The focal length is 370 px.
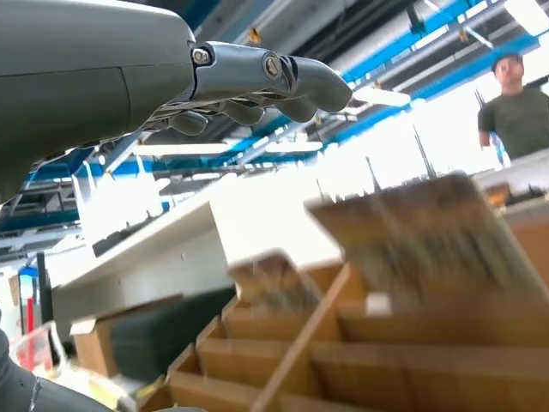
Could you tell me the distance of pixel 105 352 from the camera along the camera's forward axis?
29.05 inches

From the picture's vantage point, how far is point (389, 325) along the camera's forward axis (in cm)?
14.8

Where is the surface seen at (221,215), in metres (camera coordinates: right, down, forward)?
(-0.063, 0.012, 0.430)

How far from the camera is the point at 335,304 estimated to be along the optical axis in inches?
6.64

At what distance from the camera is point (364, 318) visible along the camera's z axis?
15.6cm

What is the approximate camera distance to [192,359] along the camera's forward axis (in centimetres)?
22.4

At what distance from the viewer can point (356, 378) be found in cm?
13.7

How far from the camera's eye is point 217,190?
437 millimetres

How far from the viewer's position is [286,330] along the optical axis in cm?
20.0

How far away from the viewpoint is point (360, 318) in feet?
0.517
